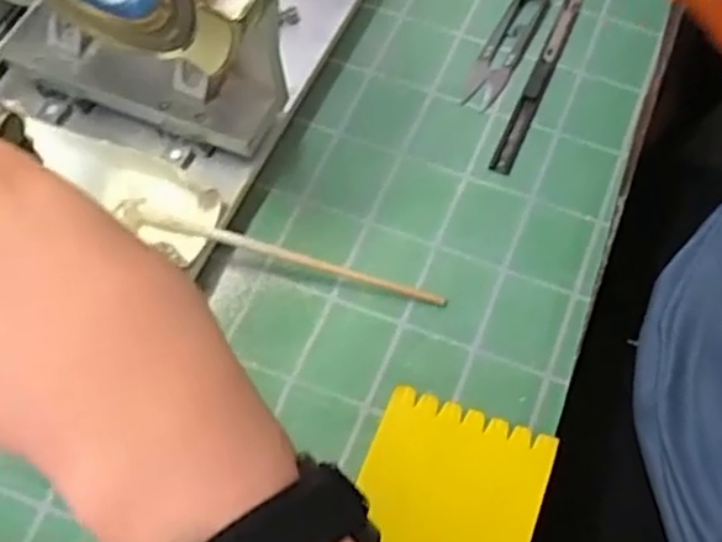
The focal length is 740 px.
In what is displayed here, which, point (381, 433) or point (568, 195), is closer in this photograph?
point (381, 433)

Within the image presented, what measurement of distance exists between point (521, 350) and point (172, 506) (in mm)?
210

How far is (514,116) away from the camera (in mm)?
427

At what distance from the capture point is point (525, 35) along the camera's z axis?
45.1 cm

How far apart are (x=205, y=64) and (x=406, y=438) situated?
0.588ft

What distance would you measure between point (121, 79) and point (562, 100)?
0.780ft

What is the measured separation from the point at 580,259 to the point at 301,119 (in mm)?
174

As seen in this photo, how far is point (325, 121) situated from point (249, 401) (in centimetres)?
24.5

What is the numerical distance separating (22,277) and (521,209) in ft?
0.84

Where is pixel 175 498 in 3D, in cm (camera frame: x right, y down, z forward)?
(-4.9, 6.0, 19.9)

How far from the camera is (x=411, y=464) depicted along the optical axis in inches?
12.83

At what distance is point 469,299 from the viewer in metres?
0.38

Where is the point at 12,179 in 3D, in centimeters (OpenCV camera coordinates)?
(-10.4, -2.7, 24.0)

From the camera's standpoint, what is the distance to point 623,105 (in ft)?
1.41

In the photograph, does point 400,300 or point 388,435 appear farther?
point 400,300

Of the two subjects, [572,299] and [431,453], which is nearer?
[431,453]

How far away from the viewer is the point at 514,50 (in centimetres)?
44.8

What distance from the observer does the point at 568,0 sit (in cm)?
46.3

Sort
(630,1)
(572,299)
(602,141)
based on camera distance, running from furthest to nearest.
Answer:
1. (630,1)
2. (602,141)
3. (572,299)

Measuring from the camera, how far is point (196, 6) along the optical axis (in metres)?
0.29

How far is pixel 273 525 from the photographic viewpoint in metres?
0.20

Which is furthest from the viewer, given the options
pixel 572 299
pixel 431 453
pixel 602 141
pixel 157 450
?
pixel 602 141

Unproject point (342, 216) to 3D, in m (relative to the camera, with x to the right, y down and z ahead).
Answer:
(-0.009, -0.029, 0.403)
